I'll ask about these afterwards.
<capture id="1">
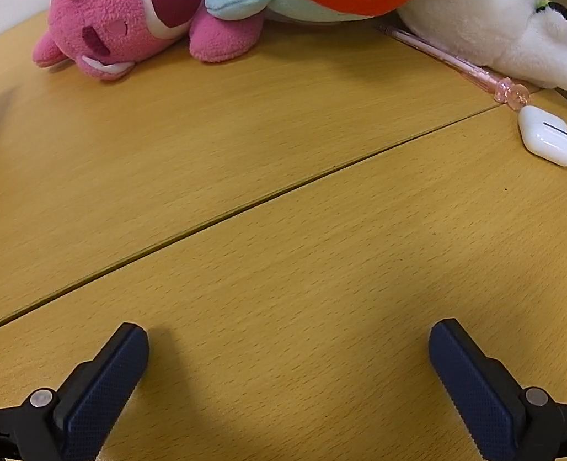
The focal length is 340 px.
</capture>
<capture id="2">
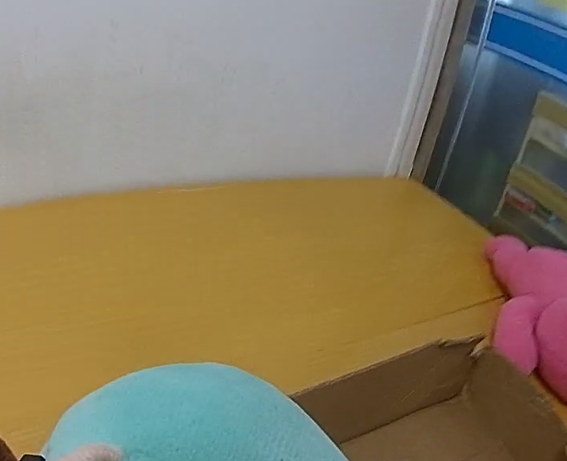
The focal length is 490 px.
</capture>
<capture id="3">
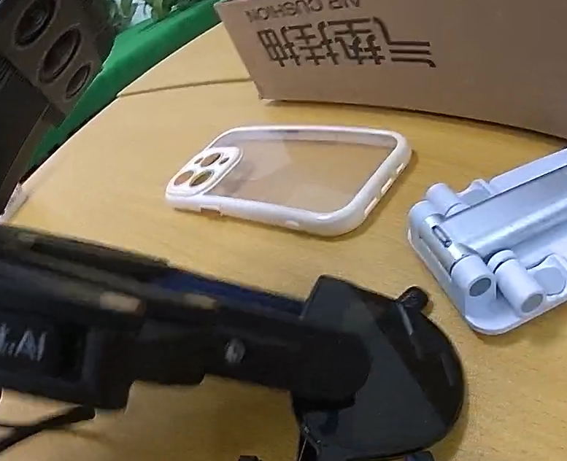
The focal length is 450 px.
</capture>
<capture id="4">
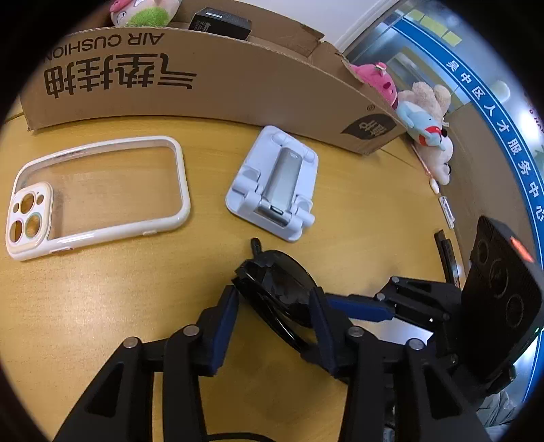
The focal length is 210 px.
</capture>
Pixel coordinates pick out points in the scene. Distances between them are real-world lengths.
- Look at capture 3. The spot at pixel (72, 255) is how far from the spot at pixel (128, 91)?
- 58.2 cm
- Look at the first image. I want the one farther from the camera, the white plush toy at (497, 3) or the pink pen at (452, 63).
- The pink pen
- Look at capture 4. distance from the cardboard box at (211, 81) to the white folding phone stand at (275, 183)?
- 9.4 cm
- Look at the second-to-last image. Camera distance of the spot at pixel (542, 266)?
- 14.1 cm
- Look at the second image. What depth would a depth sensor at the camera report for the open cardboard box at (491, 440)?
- 41.5 cm
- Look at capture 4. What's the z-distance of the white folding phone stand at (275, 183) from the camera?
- 14.9 cm
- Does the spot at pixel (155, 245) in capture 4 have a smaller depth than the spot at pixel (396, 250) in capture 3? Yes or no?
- Yes
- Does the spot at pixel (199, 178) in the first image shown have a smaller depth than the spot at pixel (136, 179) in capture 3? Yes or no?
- Yes
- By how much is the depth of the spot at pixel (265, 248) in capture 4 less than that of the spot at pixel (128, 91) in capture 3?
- 50.5 cm
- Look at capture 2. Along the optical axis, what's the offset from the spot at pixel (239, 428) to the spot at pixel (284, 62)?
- 66.4 cm
